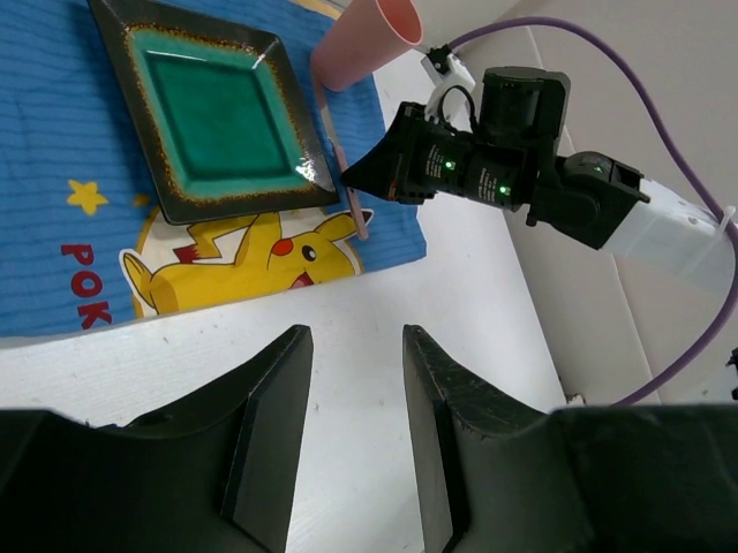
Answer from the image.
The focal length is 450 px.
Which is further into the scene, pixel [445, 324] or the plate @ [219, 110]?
Pixel [445, 324].
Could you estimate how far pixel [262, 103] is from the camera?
18.7 inches.
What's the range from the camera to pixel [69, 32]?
14.0 inches.
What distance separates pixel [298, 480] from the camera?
15.5 inches.
